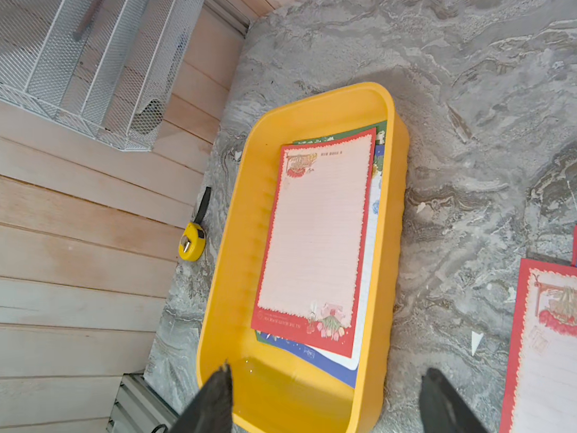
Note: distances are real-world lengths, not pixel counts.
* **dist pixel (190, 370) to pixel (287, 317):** 22 centimeters
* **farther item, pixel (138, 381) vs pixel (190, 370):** pixel (138, 381)
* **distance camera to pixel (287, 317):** 47 centimeters
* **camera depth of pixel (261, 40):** 74 centimeters
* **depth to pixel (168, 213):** 75 centimeters
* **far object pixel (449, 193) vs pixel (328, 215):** pixel (328, 215)
